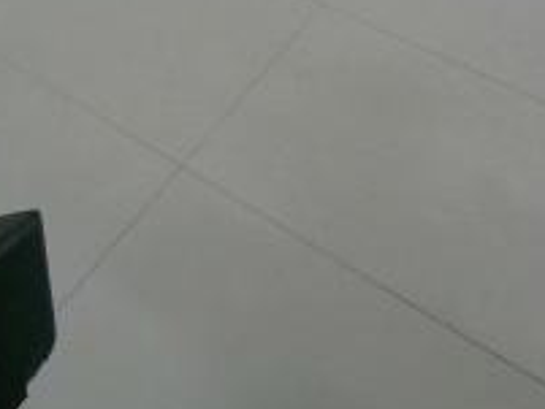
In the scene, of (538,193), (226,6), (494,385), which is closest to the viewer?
(494,385)

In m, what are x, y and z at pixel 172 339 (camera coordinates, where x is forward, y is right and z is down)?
(0.185, -0.031, 0.042)

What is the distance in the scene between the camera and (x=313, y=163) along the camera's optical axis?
209 millimetres

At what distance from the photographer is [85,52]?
0.791 ft

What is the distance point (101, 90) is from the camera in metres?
0.232

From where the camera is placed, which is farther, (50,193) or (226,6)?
(226,6)

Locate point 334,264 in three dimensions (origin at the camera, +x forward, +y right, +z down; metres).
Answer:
(0.192, 0.020, 0.019)

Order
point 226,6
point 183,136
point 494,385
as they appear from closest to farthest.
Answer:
point 494,385, point 183,136, point 226,6

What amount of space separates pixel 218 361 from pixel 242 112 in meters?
0.093

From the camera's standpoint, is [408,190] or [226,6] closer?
[408,190]

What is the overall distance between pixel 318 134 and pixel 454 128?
4.9 cm

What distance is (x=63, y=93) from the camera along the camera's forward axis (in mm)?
232

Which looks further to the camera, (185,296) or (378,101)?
(378,101)

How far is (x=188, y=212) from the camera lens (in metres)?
0.204

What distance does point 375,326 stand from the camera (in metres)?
0.181

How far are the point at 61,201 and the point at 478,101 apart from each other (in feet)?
0.511

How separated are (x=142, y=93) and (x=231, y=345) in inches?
4.16

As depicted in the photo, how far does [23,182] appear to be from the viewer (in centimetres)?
21.5

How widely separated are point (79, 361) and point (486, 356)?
124 millimetres

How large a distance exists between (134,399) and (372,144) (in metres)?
0.116

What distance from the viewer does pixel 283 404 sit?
17.3 cm

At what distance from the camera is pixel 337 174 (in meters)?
0.207

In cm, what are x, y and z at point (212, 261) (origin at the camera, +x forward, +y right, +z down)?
(19.5, -2.0, 1.9)
